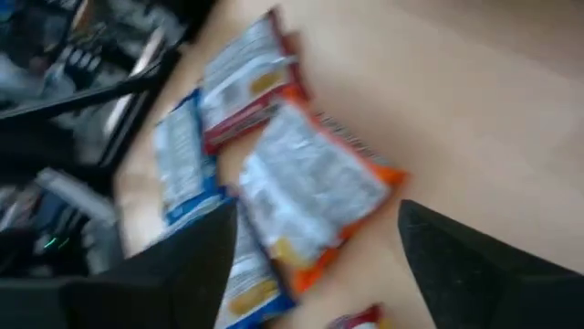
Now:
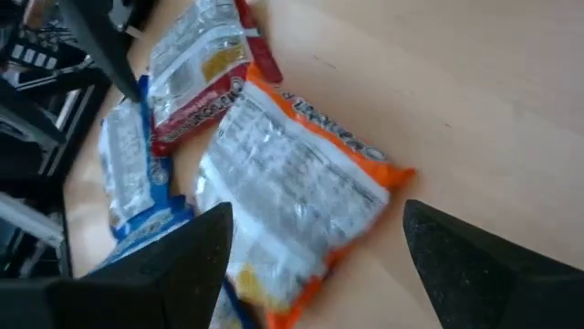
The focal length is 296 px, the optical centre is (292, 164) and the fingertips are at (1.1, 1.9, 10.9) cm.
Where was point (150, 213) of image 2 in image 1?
[200, 199]
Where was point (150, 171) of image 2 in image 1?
[201, 165]
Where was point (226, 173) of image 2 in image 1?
[268, 169]
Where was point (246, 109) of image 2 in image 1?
[284, 123]
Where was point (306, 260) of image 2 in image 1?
[324, 234]
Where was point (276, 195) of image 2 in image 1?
[305, 186]
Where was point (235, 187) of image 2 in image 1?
[275, 179]
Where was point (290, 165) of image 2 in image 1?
[316, 165]
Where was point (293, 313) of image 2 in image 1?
[313, 273]
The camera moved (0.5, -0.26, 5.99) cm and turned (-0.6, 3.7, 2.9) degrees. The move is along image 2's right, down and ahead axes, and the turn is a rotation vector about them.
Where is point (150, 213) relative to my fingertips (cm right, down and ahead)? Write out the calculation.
In image 1: (200, 199)
Lens distortion: small
Without the rotation = (200, 199) rotated by (0.6, -3.7, -2.9) degrees = (181, 202)
Disparity in x = 181 - 150 = 31 px
Pixels from centre = 181 - 292 = -111 px
Depth = (focal length · move right - pixels from centre · move ahead) / disparity = (296 · 0.5 - (-111) · 5.99) / 31 = (148 - (-664.89)) / 31 = 812.89 / 31 = 26.2 cm
Right of the camera = (x - centre x) · depth / focal length = (150 - 292) · 26.2 / 296 = -12.6 cm
Down from the camera = (y - centre y) · depth / focal length = (213 - 164) · 26.2 / 296 = 4.3 cm
Offset = (right, down, depth) - fingertips = (-12.6, 4.3, 26.2) - (1.1, 1.9, 10.9) = (-13.7, 2.4, 15.3) cm
Would closing now pinch that exact spot? no
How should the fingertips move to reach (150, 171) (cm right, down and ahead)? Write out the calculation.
In image 1: (201, 165)
Lens distortion: small
Without the rotation = (201, 165) rotated by (0.6, -3.7, -2.9) degrees = (180, 167)
Disparity in x = 180 - 150 = 30 px
Pixels from centre = 180 - 292 = -112 px
Depth = (focal length · move right - pixels from centre · move ahead) / disparity = (296 · 0.5 - (-112) · 5.99) / 30 = (148 - (-670.88)) / 30 = 818.88 / 30 = 27.3 cm
Right of the camera = (x - centre x) · depth / focal length = (150 - 292) · 27.3 / 296 = -13.1 cm
Down from the camera = (y - centre y) · depth / focal length = (171 - 164) · 27.3 / 296 = 0.6 cm
Offset = (right, down, depth) - fingertips = (-13.1, 0.6, 27.3) - (1.1, 1.9, 10.9) = (-14.2, -1.3, 16.4) cm
Would closing now pinch that exact spot? no
